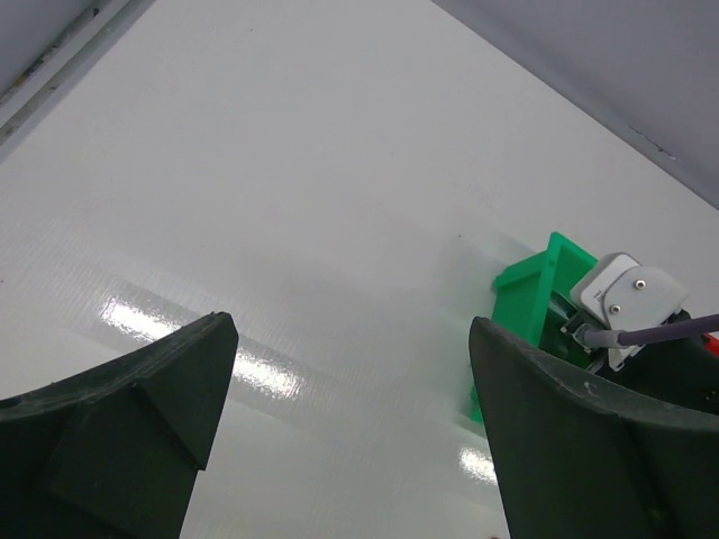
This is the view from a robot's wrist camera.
Measured from the camera, the farther of the surface at (298, 250) and the surface at (138, 256) is the surface at (298, 250).
From the viewpoint of this photo, the surface at (413, 349) is 399mm away.
Measured from the camera, the surface at (558, 299) is 431mm away.
